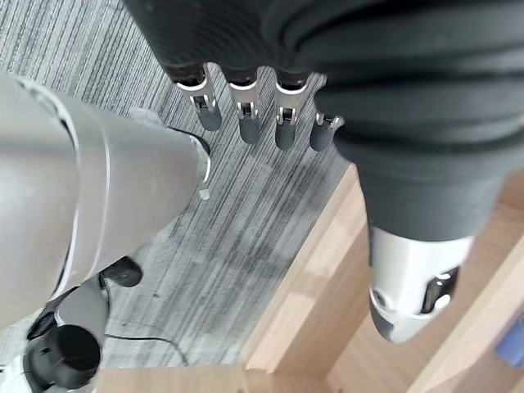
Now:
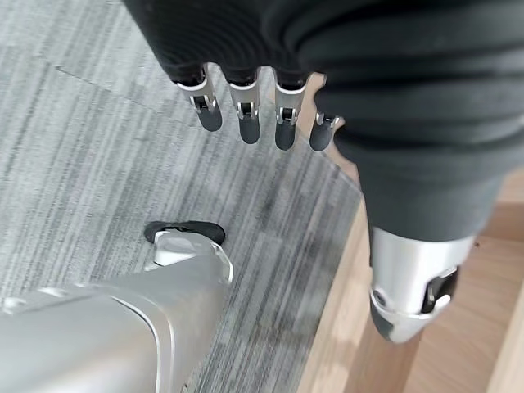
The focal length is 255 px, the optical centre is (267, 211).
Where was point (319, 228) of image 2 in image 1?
[314, 161]
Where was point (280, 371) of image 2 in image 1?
[250, 294]
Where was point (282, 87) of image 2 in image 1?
on the gripper
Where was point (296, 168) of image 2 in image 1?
hidden
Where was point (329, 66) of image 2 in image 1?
on the gripper
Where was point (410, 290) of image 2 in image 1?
on the gripper
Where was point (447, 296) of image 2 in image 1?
on the gripper
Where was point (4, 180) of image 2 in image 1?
out of view
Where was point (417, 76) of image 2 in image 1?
on the gripper
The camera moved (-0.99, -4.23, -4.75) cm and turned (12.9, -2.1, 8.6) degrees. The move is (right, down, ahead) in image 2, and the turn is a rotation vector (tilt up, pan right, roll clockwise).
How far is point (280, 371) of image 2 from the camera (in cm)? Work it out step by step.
Same point in image 1: (250, 294)
Lens distortion: small
Without the rotation = (250, 294) rotated by (-12.9, 2.1, -8.6) degrees = (277, 365)
Disparity in y = 365 - 371 = -6 px, too small to triangulate
Depth ≈ 75.1 cm
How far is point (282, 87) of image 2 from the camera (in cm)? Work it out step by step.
Same point in image 1: it moves with the camera, so can't triangulate
Depth ≈ 13.9 cm
